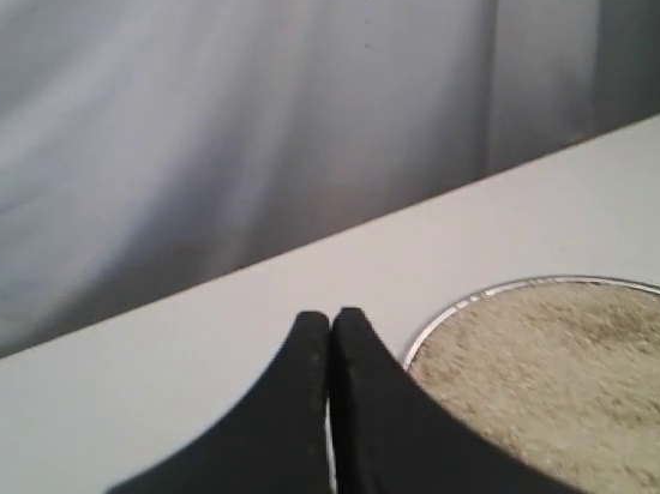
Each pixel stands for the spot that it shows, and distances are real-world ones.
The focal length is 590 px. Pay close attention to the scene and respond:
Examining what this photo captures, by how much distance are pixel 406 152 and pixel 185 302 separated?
42.0cm

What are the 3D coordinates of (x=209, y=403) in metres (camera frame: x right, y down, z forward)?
(-0.094, 0.121, 0.466)

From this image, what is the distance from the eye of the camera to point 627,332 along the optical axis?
0.415m

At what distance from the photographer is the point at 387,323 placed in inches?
19.93

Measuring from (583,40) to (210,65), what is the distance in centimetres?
50.9

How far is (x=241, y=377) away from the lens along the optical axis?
0.484 meters

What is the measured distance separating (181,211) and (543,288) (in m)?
0.494

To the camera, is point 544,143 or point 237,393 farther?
point 544,143

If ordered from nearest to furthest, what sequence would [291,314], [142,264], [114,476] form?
[114,476]
[291,314]
[142,264]

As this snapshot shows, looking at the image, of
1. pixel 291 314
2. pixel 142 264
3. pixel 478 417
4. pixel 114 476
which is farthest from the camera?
pixel 142 264

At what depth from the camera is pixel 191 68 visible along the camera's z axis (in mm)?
703

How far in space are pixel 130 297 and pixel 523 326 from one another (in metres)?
0.562

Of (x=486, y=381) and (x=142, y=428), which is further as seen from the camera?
(x=142, y=428)

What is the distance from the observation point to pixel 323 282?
1.879 ft

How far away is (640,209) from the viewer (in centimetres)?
57.7

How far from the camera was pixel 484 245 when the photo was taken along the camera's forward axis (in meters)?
0.575

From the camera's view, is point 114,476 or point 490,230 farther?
point 490,230

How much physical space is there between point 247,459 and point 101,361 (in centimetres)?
51.5

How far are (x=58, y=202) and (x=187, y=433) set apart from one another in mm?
411

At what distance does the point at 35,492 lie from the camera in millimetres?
426

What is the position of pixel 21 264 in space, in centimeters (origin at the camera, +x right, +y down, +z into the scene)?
(-38.8, 2.1, 74.6)

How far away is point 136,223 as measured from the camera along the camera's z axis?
766 mm

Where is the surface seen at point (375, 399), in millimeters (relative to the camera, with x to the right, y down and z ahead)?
(6, 22, 87)
